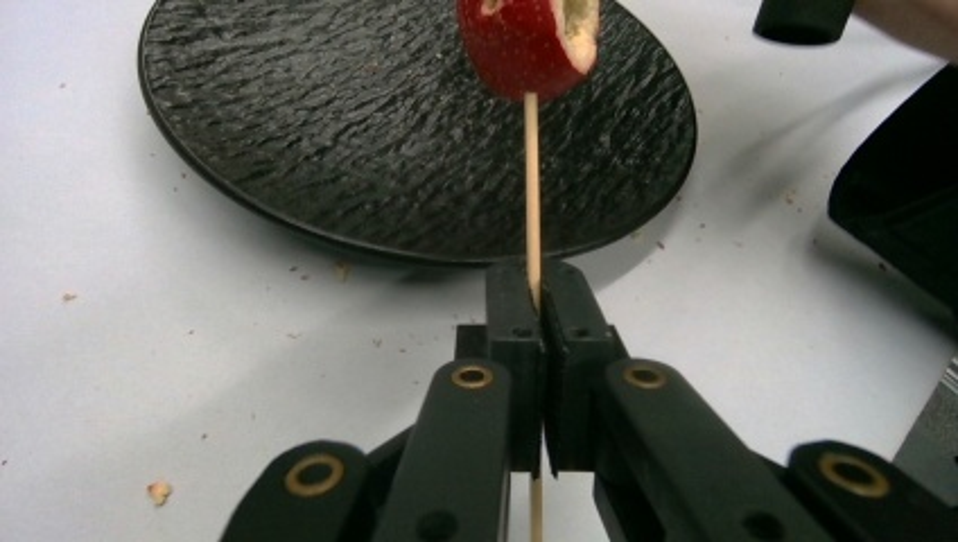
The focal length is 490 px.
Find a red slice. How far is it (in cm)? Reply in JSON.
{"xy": [527, 37], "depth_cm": 8.6}
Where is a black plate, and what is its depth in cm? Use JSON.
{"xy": [321, 102], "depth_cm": 17.9}
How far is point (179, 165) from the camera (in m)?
0.164
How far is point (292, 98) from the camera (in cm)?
17.5
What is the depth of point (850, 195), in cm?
18.8
